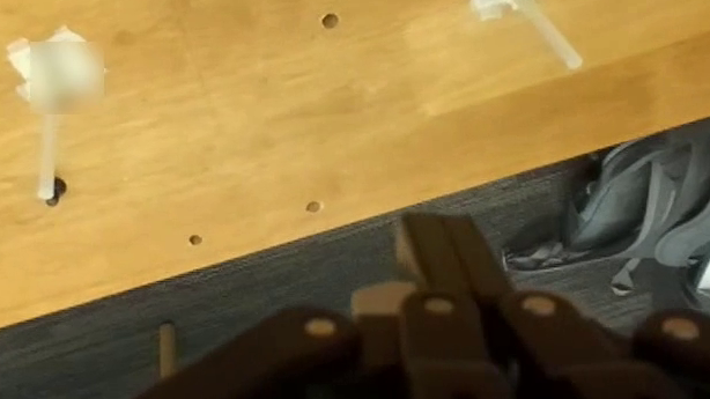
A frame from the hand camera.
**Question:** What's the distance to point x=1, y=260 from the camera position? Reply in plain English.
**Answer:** 52.5 cm or so.

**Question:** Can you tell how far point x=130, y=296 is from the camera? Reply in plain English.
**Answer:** Roughly 157.1 cm from the viewpoint.

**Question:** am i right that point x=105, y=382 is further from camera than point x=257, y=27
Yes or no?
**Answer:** yes

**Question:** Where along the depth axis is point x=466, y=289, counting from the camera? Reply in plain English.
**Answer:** Somewhere near 13.8 cm.

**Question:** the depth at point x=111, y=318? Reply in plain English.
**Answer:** Somewhere near 159.7 cm.

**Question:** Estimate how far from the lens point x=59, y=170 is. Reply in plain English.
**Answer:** The camera is 49.3 cm from point x=59, y=170.

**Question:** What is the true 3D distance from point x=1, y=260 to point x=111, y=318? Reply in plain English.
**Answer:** Best guess: 111.5 cm.

